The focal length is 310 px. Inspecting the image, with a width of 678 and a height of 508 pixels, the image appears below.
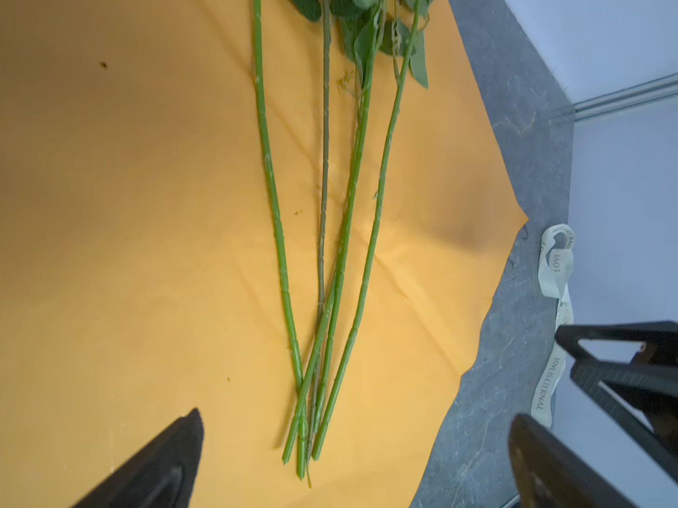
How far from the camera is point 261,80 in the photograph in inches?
8.49

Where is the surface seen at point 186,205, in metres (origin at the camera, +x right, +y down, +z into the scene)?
(-0.092, -0.027, 0.190)

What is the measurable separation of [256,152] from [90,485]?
0.201 meters

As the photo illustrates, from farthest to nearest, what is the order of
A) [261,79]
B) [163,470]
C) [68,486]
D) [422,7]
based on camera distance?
[422,7], [261,79], [68,486], [163,470]

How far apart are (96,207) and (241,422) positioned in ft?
0.495

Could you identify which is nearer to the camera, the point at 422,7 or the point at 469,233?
the point at 422,7

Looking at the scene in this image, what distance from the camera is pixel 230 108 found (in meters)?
0.206

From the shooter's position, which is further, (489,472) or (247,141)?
(489,472)

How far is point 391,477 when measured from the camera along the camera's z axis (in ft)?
1.006

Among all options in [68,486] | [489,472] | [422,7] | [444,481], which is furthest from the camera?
[489,472]

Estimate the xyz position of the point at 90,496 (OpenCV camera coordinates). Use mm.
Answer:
(-51, 47, 64)

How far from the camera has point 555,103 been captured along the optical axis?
1.927 ft

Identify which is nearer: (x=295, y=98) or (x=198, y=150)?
(x=198, y=150)

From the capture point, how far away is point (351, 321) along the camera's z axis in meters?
0.272

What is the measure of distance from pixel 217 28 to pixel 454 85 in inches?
10.92

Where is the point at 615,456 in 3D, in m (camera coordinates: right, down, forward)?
(0.558, 0.383, 0.609)

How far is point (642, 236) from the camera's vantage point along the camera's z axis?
1.964 ft

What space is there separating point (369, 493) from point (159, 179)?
304mm

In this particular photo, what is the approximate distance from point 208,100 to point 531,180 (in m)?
0.519

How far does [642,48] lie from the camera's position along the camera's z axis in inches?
20.93

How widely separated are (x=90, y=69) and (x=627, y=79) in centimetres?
85.4

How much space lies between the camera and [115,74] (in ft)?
0.553

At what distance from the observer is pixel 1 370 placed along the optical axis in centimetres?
14.4
